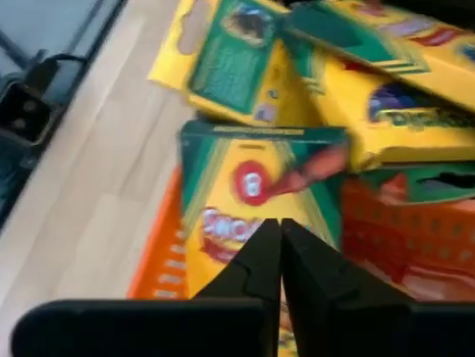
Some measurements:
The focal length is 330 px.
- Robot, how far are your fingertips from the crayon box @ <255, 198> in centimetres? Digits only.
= 1.4
